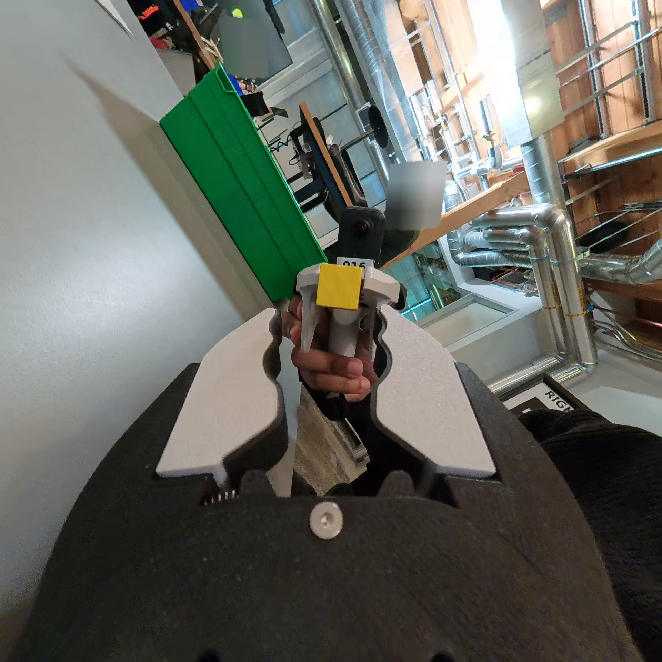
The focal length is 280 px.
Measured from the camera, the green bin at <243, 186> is 36.3cm away.
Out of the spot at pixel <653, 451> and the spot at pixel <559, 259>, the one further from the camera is the spot at pixel <559, 259>.
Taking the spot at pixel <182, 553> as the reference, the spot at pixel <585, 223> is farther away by 283.7cm.
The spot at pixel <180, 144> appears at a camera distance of 35.0cm.
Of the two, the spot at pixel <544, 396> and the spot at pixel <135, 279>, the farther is the spot at pixel <544, 396>.
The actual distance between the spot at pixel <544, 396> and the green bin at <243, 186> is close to 87.1cm.
